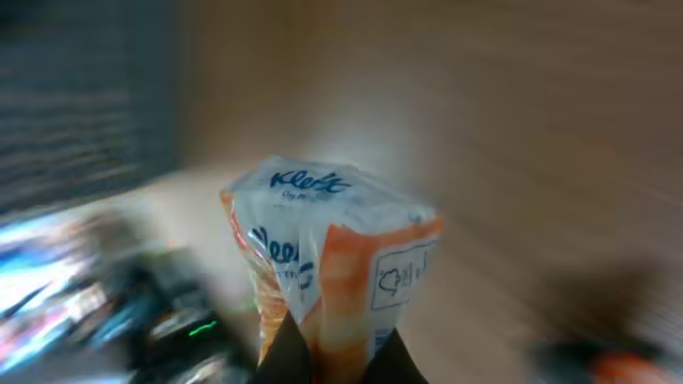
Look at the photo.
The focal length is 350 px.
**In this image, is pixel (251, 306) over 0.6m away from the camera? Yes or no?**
No.

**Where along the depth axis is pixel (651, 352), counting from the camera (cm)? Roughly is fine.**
16cm.

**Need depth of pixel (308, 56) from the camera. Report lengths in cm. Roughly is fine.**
27cm.

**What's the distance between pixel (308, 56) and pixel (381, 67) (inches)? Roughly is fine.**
3in.

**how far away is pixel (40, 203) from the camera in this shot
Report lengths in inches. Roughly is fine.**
17in.

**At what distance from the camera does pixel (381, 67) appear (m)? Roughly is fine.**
0.23m.

